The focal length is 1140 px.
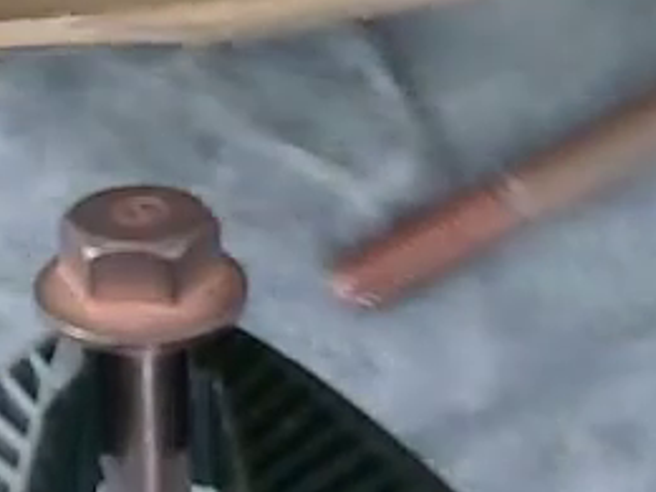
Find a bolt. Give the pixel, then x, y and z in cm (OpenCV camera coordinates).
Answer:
(142, 273), at (-1.8, 0.3, 11.1)

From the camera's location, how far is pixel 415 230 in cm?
16.7

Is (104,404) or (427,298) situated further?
(427,298)

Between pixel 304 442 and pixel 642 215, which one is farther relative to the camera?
pixel 642 215

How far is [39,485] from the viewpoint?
99mm

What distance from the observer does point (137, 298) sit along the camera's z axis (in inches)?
4.41

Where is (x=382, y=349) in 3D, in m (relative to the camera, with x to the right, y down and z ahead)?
(0.008, 0.015, 0.172)

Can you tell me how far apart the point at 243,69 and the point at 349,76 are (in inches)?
0.61

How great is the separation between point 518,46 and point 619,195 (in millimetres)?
26

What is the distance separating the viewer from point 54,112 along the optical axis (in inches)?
6.45

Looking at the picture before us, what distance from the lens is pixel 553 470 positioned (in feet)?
0.57

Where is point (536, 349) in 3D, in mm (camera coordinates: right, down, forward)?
(31, 15, 174)

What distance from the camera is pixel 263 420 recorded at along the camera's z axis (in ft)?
0.36

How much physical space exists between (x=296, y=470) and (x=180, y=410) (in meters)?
0.02

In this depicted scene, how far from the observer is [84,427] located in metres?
0.12

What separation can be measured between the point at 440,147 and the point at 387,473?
75 mm

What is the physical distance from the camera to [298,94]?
0.546 ft
